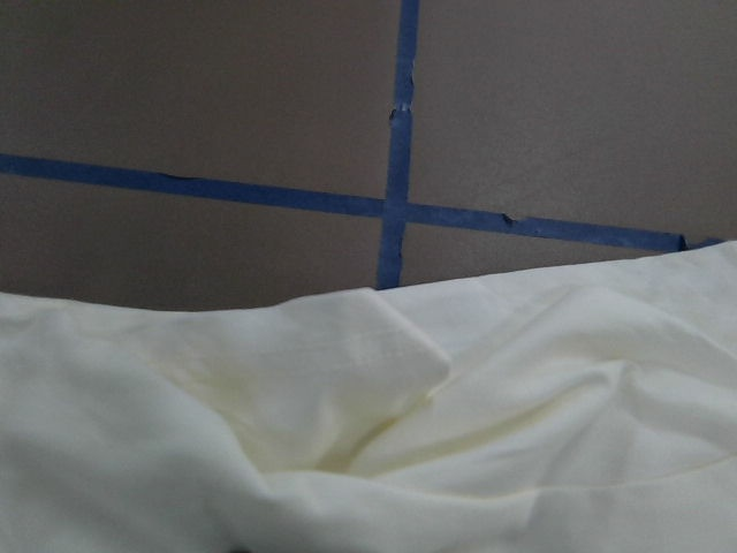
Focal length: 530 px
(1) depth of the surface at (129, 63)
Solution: 25.6cm.
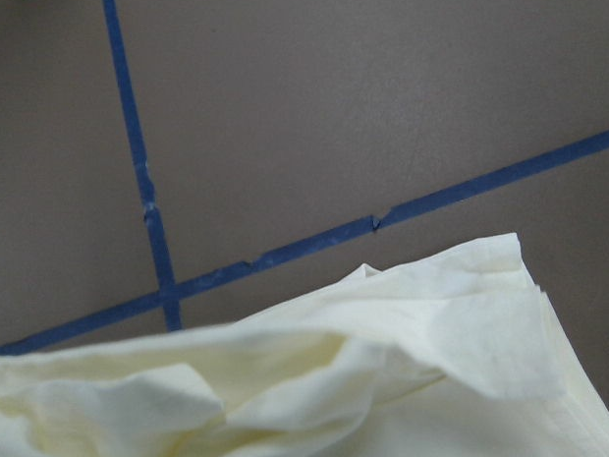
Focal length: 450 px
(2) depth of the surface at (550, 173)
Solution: 25.2cm.
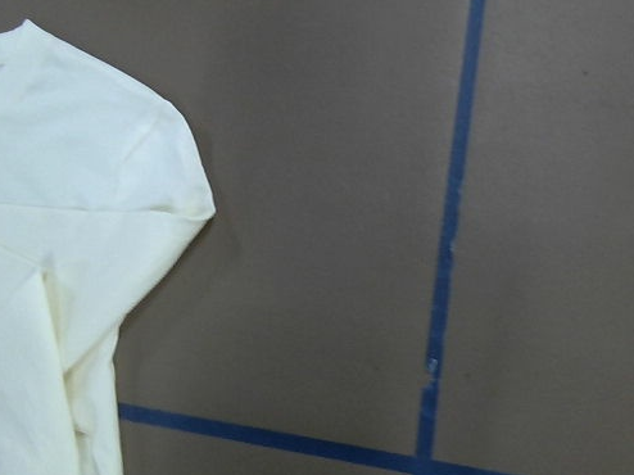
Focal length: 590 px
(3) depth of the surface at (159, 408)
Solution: 37.4cm.
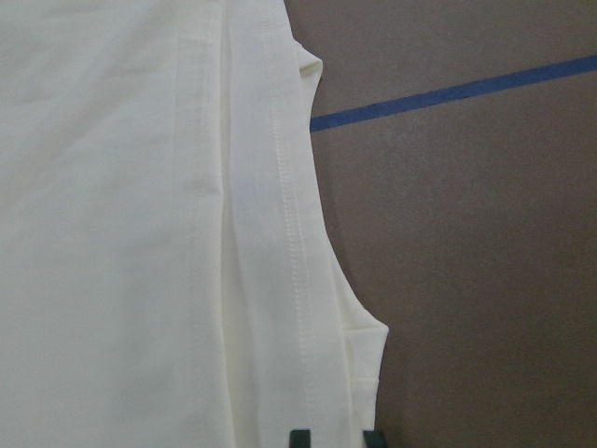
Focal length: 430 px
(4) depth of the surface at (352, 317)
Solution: 19.3cm.
